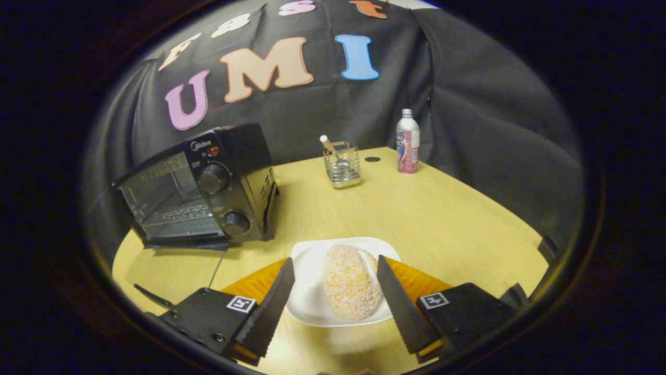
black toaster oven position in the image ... [207, 187]
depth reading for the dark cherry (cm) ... Not visible
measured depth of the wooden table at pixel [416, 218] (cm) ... 27
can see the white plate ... Yes
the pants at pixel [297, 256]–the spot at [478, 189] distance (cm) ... Can't see any pants
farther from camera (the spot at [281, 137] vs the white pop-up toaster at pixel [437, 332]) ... Not in view
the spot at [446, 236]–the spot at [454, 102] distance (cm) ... 73
